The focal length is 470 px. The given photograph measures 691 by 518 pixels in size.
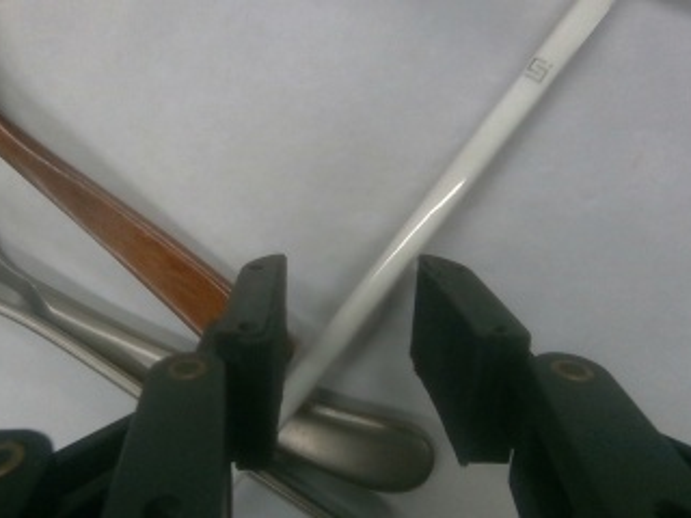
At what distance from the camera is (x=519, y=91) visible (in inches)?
4.62

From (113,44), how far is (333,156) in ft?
0.225

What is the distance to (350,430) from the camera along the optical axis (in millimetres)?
120

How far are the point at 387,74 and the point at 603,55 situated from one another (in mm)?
51

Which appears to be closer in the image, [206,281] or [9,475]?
[9,475]

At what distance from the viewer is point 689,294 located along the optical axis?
118mm

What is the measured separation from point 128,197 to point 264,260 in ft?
0.183

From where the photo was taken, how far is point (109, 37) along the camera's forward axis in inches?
4.85

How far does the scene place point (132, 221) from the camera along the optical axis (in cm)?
11.8

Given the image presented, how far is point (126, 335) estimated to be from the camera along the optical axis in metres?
0.125

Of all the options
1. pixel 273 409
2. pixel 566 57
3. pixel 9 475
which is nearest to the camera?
pixel 9 475

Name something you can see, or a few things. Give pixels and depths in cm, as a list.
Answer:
- brown wooden spoon (68, 195): 11.7 cm
- white chopstick (454, 171): 11.9 cm

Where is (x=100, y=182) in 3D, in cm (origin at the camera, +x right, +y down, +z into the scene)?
(-6.8, -2.1, 12.6)

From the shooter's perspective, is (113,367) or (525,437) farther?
(113,367)

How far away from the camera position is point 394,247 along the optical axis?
121 mm

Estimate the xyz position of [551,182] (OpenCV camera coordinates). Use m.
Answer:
(0.050, -0.019, 0.118)

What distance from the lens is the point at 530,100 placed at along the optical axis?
11.7 cm

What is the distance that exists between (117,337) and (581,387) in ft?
0.364
